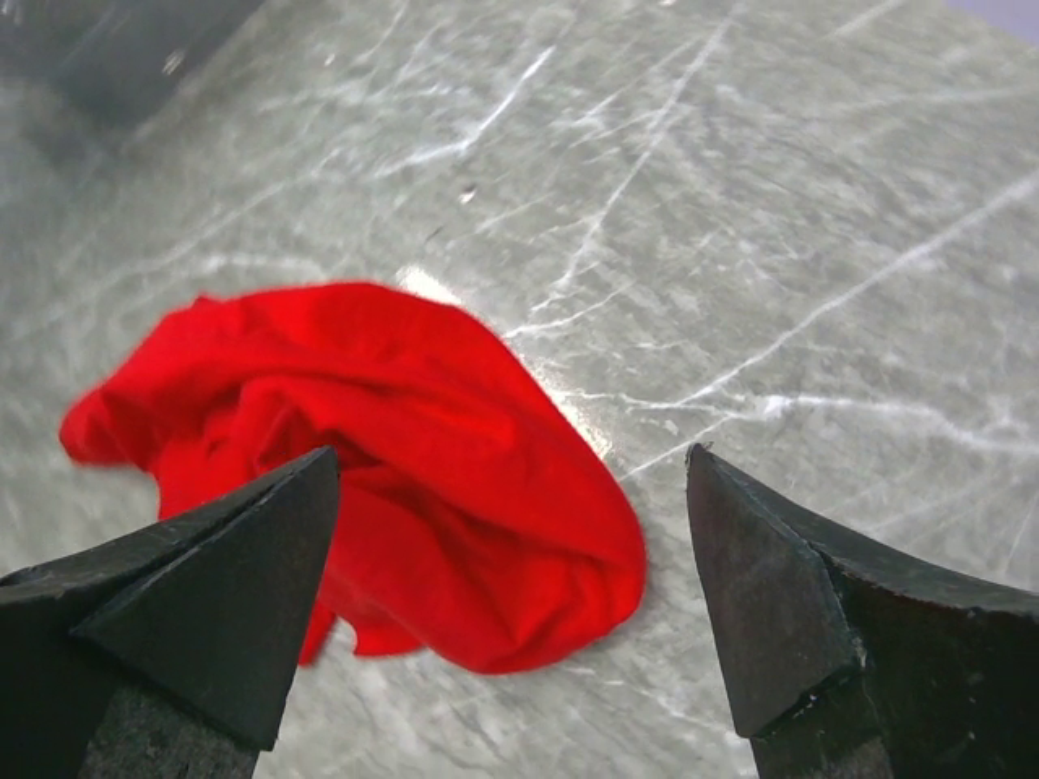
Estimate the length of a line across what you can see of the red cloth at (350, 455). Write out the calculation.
Real span: about 27.2 cm
Edges: (184, 308), (572, 652)
Span in the image = sqrt((572 - 184)^2 + (652 - 308)^2) = 519 px
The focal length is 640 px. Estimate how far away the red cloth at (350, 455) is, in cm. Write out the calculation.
Depth = focal length * real span / span in the image = 640 * 27.2 / 519 = 33.5 cm
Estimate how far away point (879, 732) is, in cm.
6.8
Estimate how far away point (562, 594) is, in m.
0.305
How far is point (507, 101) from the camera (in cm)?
43.8
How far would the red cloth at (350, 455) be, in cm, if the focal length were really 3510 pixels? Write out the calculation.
Depth = focal length * real span / span in the image = 3510 * 27.2 / 519 = 184.0 cm
